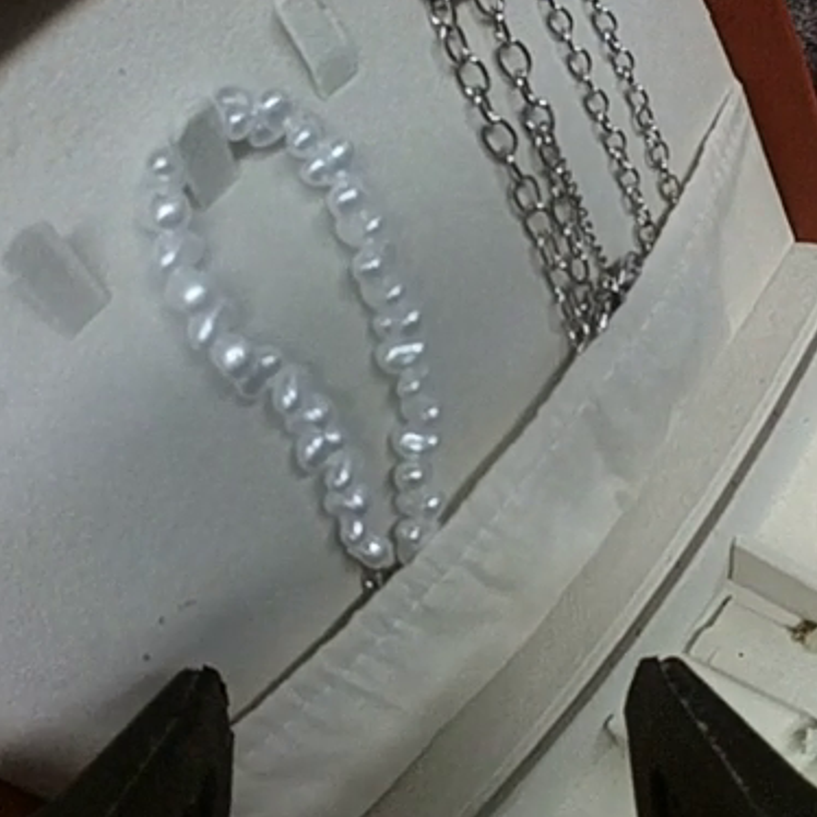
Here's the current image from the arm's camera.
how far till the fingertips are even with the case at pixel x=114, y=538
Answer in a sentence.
Projected onto the approach axis, the distance from the fingertips to the case at pixel x=114, y=538 comes to 1.6 centimetres.
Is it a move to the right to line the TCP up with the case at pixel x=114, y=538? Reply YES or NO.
NO
